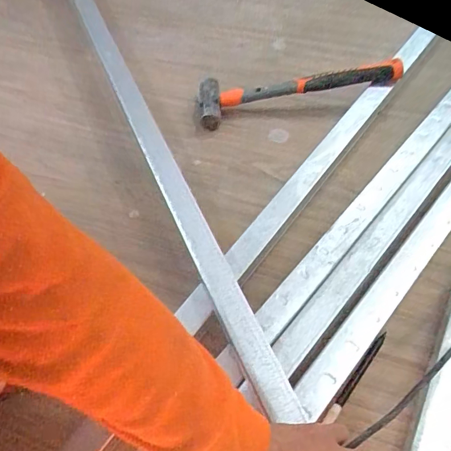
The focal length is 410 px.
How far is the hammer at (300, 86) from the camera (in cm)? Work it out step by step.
Opposite edges: (199, 113), (402, 61)
Real size across the line of sight: about 38.0 cm
Size in the image = sqrt((402 - 199)^2 + (113 - 61)^2) = 210 px
Distance = focal length * real size / size in the image = 410 * 38.0 / 210 = 74.2 cm
